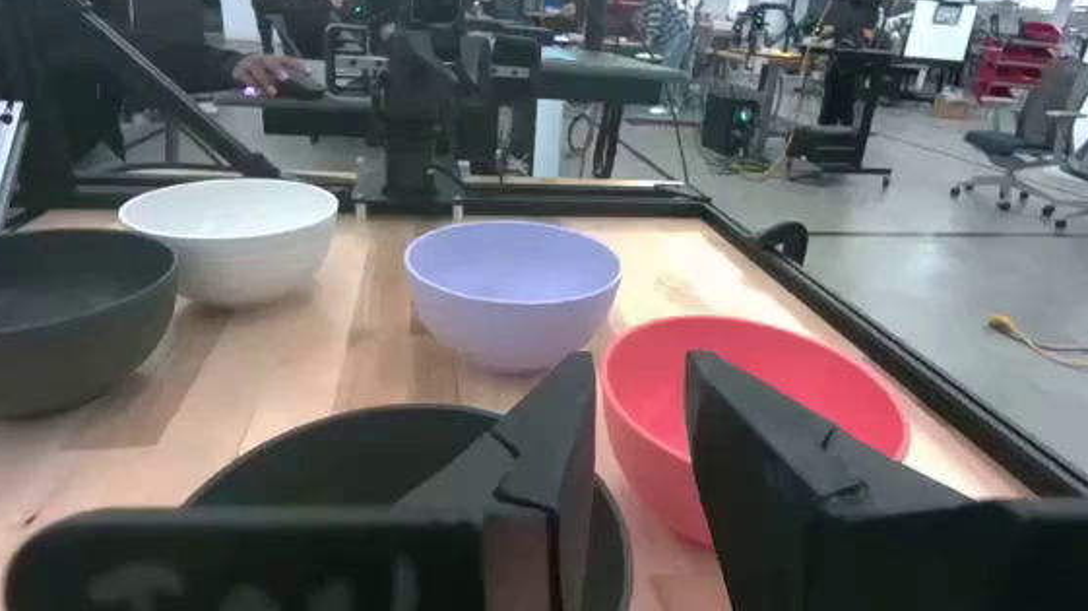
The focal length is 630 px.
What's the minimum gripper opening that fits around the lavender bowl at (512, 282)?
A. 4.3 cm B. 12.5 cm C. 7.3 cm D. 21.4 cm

B. 12.5 cm

